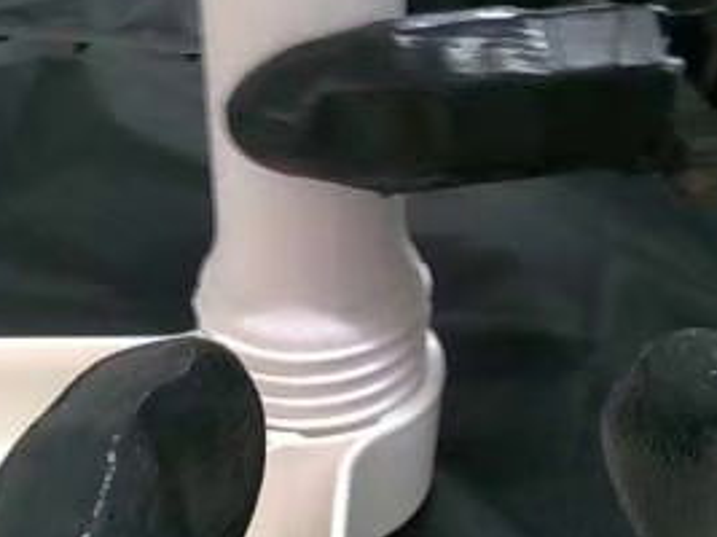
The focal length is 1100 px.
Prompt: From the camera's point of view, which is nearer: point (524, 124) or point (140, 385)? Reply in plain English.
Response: Point (140, 385) is closer.

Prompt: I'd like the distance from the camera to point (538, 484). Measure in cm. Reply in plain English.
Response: About 25.5 centimetres.

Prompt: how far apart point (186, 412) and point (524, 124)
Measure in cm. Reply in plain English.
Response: approx 11.3 centimetres

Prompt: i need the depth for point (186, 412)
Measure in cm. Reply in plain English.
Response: Close to 8.4 centimetres.

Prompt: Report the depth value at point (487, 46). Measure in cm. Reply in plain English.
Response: About 18.1 centimetres.

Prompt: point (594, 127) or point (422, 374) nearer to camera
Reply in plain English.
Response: Point (594, 127) is nearer the lens.

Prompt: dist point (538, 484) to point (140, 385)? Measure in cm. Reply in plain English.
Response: Somewhere around 18.7 centimetres.

